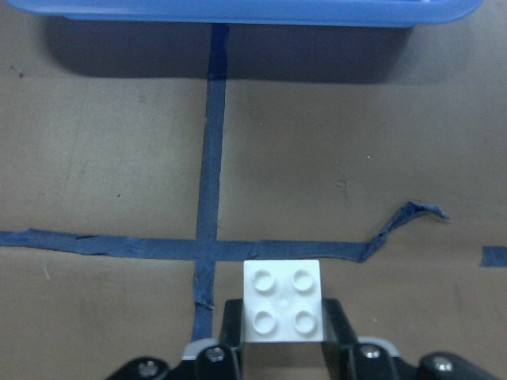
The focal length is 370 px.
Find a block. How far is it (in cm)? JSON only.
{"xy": [282, 298], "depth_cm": 15.0}
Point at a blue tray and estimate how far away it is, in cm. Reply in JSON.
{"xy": [361, 12], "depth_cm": 18.2}
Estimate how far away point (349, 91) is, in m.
0.207
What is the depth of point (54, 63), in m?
0.209
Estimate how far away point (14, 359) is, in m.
0.163
